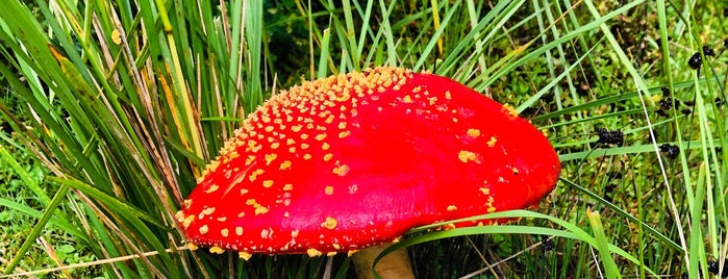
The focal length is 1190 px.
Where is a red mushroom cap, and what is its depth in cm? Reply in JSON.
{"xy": [365, 165], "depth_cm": 45.7}
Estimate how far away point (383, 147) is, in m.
0.46
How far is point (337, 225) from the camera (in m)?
0.44
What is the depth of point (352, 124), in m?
0.47
